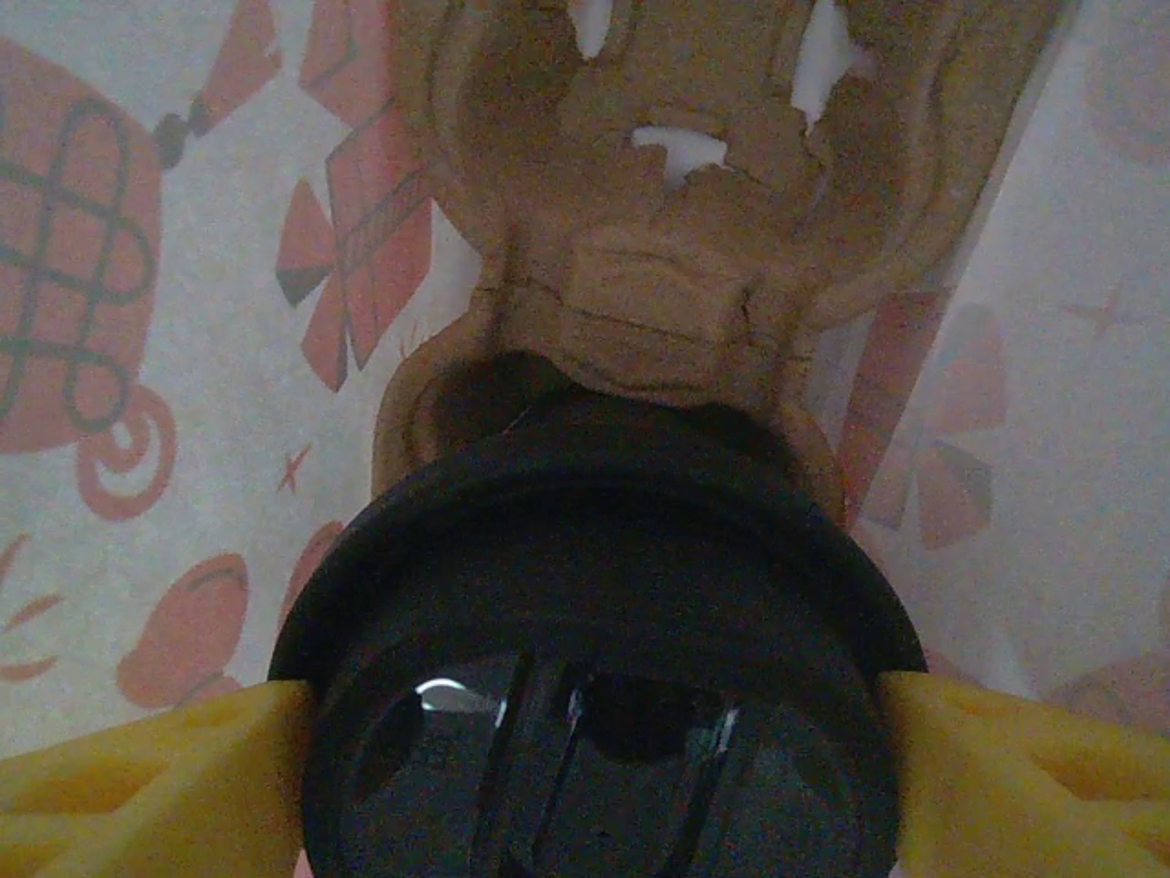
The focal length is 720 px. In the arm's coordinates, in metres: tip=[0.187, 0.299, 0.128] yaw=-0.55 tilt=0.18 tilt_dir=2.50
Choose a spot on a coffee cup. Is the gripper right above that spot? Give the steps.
Coffee cup: pixel (593, 641)
Going straight down, the gripper lands at: (595, 710)
Error right in the image ≈ 0.003 m
Error up in the image ≈ 0.024 m
Image right, in the arm's axes = (cos(yaw), sin(yaw)) = (cos(-0.55), sin(-0.55)) = (0.853, -0.523)
Image up, in the arm's axes = (-sin(yaw), cos(yaw)) = (0.523, 0.853)
Move = error right × image right + error up × image up = 0.003 × (0.853, -0.523) + 0.024 × (0.523, 0.853) = (0.015, 0.019) m
New position = tip + move = (0.187, 0.299) + (0.015, 0.019) = (0.202, 0.318) m
Distance to move = √(0.015² + 0.019²) = 0.024 m
Lined up (within 0.02 m)? 0.024 ≥ 0.02, so no
